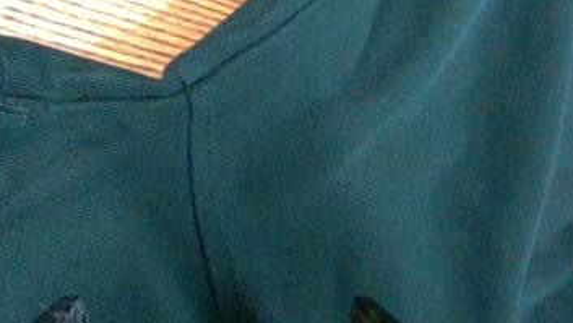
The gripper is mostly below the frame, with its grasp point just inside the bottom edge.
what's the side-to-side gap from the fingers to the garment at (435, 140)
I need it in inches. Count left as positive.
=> -3.0
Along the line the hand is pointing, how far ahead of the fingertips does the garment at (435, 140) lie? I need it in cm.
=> 9.6
